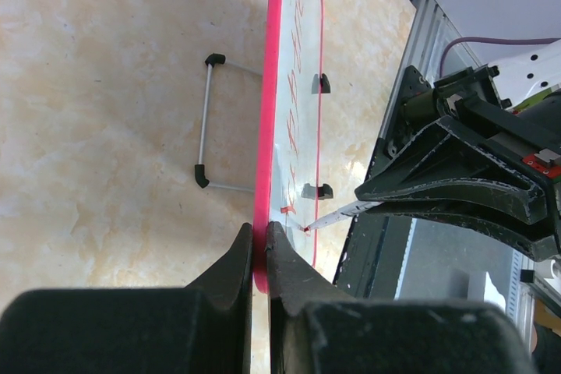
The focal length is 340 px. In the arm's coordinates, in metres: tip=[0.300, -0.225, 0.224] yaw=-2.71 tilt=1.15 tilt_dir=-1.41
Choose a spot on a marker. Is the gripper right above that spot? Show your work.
Marker: pixel (358, 206)
Where the gripper would land: (152, 244)
Offset right in the image ~ 0.124 m
Offset up in the image ~ 0.029 m
Image right, in the arm's axes = (cos(yaw), sin(yaw)) = (cos(-2.71), sin(-2.71)) = (-0.908, -0.418)
Image up, in the arm's axes = (-sin(yaw), cos(yaw)) = (0.418, -0.908)
Move = offset right * image right + offset up * image up = 0.124 * (-0.908, -0.418) + 0.029 * (0.418, -0.908) = (-0.100, -0.078) m
Goal = tip + move = (0.300, -0.225) + (-0.100, -0.078) = (0.200, -0.303) m
Length of the move = sqrt((-0.100)**2 + (-0.078)**2) = 0.127 m
Lined up (within 0.02 m)? 0.127 >= 0.02, so no
